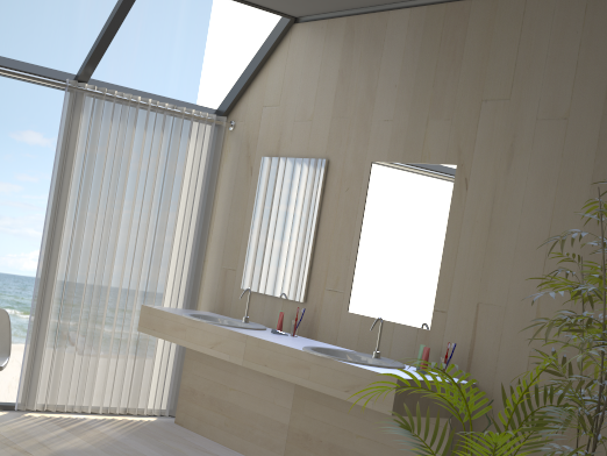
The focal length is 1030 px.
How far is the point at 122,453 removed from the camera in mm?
5708

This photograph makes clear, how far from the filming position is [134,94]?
6.71 m

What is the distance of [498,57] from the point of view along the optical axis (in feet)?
17.3

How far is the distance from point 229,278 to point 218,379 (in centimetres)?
70

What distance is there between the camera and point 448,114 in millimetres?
5490

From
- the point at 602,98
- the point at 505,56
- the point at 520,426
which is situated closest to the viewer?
the point at 520,426

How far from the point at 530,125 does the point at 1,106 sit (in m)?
12.6

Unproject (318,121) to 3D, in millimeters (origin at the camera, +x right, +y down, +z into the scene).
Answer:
(86, -650, 6337)

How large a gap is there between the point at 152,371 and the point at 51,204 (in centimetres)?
134

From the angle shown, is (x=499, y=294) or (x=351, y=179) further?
(x=351, y=179)

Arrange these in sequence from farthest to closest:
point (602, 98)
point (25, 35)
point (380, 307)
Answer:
1. point (25, 35)
2. point (380, 307)
3. point (602, 98)

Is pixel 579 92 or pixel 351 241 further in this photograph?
pixel 351 241

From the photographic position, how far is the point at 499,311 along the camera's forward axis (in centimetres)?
504

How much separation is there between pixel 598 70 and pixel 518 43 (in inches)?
20.4

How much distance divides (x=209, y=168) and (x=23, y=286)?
10171 mm

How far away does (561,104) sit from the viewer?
494cm

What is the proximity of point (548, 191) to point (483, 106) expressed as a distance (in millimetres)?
638

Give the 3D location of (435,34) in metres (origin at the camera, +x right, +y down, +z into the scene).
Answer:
(0.71, -1.04, 5.65)

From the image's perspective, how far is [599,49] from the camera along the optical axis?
4814mm

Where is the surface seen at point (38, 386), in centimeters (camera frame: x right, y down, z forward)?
(-165, 99, 631)

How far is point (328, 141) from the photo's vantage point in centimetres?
623

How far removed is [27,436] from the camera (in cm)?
569

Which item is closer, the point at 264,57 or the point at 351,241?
the point at 351,241
